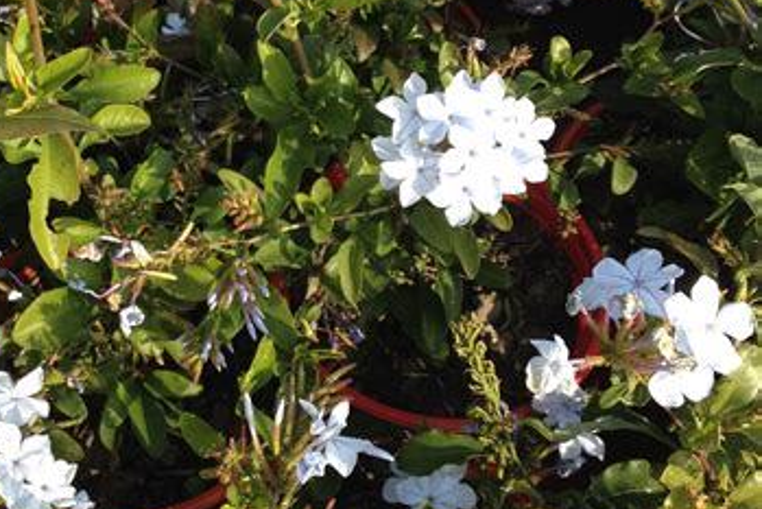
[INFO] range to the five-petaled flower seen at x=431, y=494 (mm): 739
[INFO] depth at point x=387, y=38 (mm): 853
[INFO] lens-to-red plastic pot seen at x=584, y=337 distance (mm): 792
